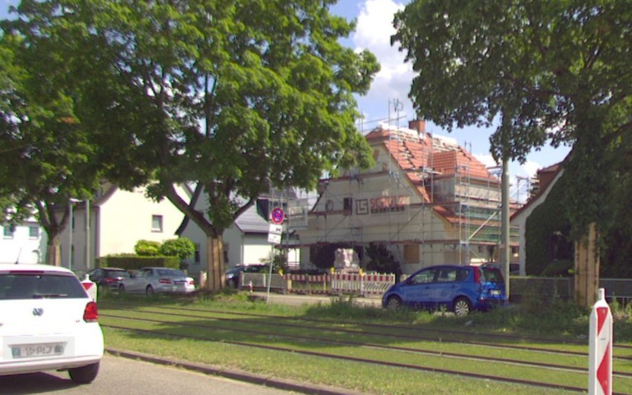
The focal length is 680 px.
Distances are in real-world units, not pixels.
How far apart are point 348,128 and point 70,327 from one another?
20.5 meters

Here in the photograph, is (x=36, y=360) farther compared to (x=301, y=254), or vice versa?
(x=301, y=254)

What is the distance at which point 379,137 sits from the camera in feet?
136

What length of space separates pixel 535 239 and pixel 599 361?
74.4 ft

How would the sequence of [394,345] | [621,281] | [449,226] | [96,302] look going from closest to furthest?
[96,302]
[394,345]
[621,281]
[449,226]

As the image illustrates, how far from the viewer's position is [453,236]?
3706cm

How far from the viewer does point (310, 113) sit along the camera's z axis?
2610 centimetres

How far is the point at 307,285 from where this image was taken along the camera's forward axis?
3572 centimetres

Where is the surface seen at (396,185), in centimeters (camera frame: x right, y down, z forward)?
(475, -65, 3965)

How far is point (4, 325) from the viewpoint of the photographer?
701 cm

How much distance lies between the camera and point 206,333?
1584cm

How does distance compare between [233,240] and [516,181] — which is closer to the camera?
[516,181]

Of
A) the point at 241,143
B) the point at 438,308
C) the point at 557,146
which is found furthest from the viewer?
the point at 241,143

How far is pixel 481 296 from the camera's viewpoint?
59.2 ft

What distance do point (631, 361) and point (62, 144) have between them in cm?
3540

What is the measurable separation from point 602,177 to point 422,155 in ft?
89.4

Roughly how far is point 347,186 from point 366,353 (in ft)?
103

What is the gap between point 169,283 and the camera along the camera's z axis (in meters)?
31.6

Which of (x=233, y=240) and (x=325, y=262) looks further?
(x=233, y=240)

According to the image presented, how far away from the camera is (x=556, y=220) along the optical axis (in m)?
31.0

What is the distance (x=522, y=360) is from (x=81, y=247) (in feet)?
200

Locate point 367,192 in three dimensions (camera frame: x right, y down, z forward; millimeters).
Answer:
(3199, -286, 41500)

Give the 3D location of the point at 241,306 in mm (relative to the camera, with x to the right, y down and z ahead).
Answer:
(-2467, 3625, 23543)
